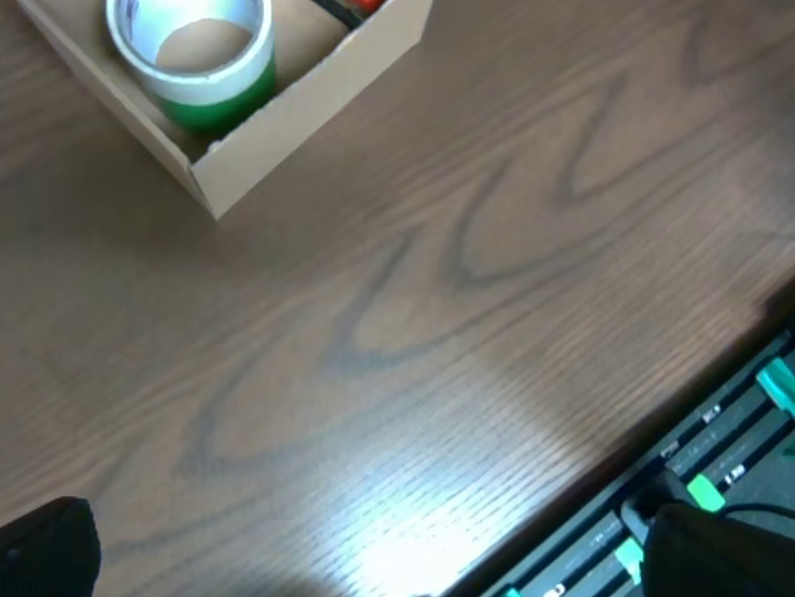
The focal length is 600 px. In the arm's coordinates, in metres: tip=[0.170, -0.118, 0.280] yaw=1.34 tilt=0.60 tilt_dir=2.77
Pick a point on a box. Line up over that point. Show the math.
Box: at (332, 59)
Where the gripper would land: (319, 435)
Error right in the picture ≈ 0.000 m
Error up in the picture ≈ 0.201 m
Picture right, in the arm's axes = (cos(yaw), sin(yaw)) = (cos(1.34), sin(1.34)) = (0.229, 0.973)
Picture up, in the arm's axes = (-sin(yaw), cos(yaw)) = (-0.973, 0.229)
Move = error right · picture right + error up · picture up = 0.000 · (0.229, 0.973) + 0.201 · (-0.973, 0.229) = (-0.196, 0.046) m
New position = tip + move = (0.170, -0.118) + (-0.196, 0.046) = (-0.026, -0.072) m
Distance to move = √((-0.196)² + 0.046²) = 0.201 m
Lined up before moving (within 0.02 m)? 0.201 ≥ 0.02, so no
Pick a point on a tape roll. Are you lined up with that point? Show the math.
Tape roll: at (209, 99)
Where the gripper would land: (319, 435)
Error right in the picture ≈ -0.068 m
Error up in the picture ≈ 0.190 m
Picture right, in the arm's axes = (cos(yaw), sin(yaw)) = (cos(1.34), sin(1.34)) = (0.229, 0.973)
Picture up, in the arm's axes = (-sin(yaw), cos(yaw)) = (-0.973, 0.229)
Move = error right · picture right + error up · picture up = -0.068 · (0.229, 0.973) + 0.190 · (-0.973, 0.229) = (-0.200, -0.023) m
New position = tip + move = (0.170, -0.118) + (-0.200, -0.023) = (-0.030, -0.141) m
Distance to move = √((-0.200)² + (-0.023)²) = 0.201 m
Lined up (within 0.02 m)? 0.201 ≥ 0.02, so no
